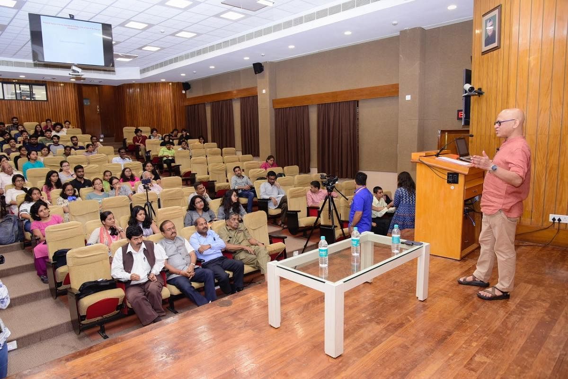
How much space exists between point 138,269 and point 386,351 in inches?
100

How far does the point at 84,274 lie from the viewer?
3.76 meters

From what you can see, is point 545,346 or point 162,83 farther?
point 162,83

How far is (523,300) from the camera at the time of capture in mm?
2965

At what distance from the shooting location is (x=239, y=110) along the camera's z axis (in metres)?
12.2

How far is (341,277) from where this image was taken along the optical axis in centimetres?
242

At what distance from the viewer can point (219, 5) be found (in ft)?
22.7

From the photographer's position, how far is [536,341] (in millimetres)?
2434

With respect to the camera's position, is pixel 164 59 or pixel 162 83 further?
pixel 162 83

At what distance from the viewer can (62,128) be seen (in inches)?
472

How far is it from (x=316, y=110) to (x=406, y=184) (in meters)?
5.36

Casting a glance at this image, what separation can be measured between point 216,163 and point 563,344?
734cm

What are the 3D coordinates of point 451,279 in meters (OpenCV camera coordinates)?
(1.48, 0.79, 3.38)

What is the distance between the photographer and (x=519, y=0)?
3.85 m

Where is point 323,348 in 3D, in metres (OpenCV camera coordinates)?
(0.25, 1.03, 2.46)

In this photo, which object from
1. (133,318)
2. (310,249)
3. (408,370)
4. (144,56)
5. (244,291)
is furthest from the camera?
(144,56)

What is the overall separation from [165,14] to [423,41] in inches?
200

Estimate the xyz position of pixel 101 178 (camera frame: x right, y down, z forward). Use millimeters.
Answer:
(-3415, -199, 7148)

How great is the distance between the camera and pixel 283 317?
2.89 meters

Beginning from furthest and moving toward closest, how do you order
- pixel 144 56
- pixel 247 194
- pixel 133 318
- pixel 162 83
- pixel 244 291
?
pixel 162 83 → pixel 144 56 → pixel 247 194 → pixel 133 318 → pixel 244 291

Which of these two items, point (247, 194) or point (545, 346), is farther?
point (247, 194)

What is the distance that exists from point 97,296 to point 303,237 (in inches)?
135

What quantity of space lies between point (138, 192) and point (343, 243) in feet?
14.9
